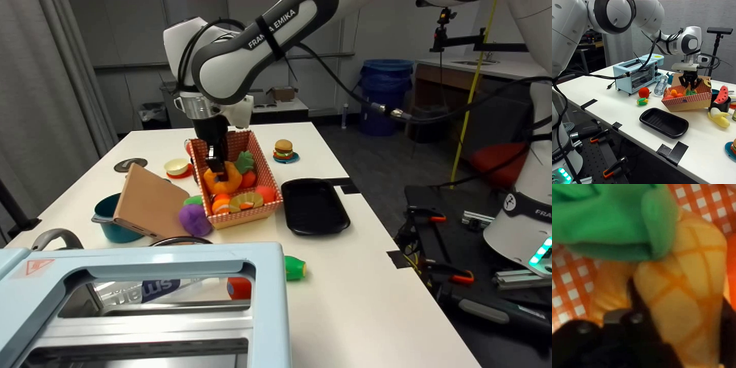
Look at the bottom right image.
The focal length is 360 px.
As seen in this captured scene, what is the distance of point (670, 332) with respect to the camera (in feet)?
0.442

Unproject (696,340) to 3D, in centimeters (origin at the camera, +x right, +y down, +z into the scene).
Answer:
(1.9, 2.3, 13.5)

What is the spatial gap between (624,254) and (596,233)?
0.016m

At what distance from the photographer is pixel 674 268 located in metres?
0.140

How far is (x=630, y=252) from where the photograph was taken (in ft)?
0.467

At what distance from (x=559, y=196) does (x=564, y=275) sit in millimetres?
81

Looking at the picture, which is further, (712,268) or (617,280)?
(617,280)

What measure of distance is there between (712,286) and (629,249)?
35mm

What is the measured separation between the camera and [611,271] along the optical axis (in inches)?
6.62

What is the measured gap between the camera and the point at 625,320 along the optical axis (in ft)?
0.421

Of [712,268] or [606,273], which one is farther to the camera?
[606,273]

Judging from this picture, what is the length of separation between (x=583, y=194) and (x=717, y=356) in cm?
7.9

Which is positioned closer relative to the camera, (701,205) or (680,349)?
(680,349)

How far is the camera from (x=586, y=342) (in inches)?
4.47

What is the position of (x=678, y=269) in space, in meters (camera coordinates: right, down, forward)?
(0.013, -0.003, 0.140)

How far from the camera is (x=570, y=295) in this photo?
0.213 meters

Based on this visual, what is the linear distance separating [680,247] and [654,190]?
0.080ft

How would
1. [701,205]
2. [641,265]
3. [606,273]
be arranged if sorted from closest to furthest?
1. [641,265]
2. [606,273]
3. [701,205]

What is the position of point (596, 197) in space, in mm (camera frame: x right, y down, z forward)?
(-18, -30, 133)

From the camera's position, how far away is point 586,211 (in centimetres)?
13.1

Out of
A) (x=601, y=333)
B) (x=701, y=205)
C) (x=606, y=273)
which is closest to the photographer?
(x=601, y=333)

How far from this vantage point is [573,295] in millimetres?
213

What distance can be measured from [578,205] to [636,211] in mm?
22
